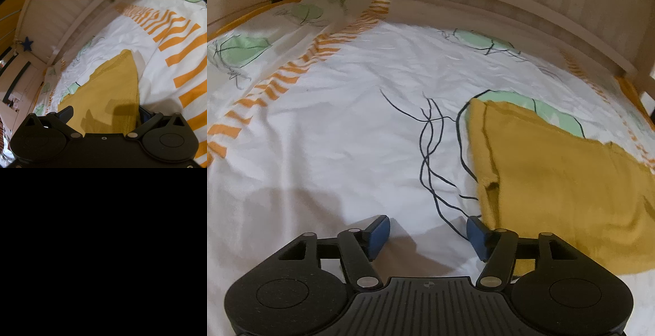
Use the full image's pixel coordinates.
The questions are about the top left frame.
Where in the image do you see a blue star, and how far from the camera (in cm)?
[26,44], 95.6 cm

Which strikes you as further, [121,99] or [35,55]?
[35,55]

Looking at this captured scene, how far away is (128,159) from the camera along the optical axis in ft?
0.122

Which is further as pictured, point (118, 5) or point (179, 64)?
point (118, 5)

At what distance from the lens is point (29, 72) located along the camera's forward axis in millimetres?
1050

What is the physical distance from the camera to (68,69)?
2.403 feet

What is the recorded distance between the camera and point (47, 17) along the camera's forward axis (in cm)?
75.5

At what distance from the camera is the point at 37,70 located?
1.156m

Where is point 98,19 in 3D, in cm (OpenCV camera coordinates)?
(-6.0, -59.6, 73.3)

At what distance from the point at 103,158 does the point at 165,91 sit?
0.330 ft

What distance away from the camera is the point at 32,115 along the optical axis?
0.070m

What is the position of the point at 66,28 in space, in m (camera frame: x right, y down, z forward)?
(-0.428, -0.637, 0.888)

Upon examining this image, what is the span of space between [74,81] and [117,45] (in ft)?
0.889

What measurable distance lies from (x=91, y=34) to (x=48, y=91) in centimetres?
66.3

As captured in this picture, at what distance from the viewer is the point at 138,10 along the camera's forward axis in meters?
0.296

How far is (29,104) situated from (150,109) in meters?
1.281

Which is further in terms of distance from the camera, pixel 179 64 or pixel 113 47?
pixel 113 47

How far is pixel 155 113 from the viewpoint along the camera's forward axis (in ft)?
0.291
